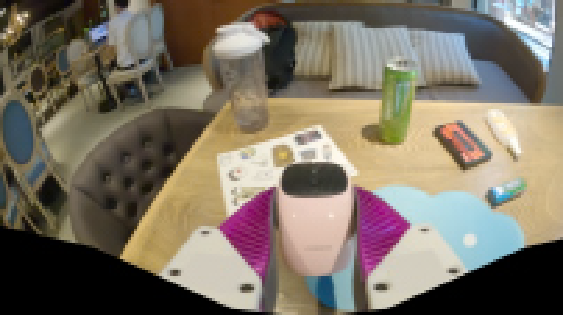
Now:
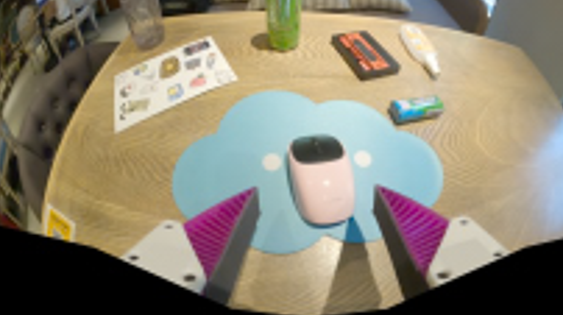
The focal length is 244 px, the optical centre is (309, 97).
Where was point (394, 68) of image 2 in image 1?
[487, 155]
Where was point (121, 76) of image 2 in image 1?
[225, 157]
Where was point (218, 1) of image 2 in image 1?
[299, 76]
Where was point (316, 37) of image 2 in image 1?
[419, 129]
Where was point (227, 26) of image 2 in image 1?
[333, 115]
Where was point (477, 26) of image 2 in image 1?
[538, 89]
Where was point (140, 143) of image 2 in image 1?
hidden
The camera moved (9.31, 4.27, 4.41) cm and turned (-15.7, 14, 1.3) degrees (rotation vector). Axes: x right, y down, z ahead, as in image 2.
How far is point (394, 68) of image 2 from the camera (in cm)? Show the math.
In image 1: (487, 155)
Lens distortion: too large to triangulate
Depth ≈ 39.2 cm
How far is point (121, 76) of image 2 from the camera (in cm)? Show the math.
In image 1: (225, 157)
Lens distortion: too large to triangulate
Depth ≈ 35.5 cm
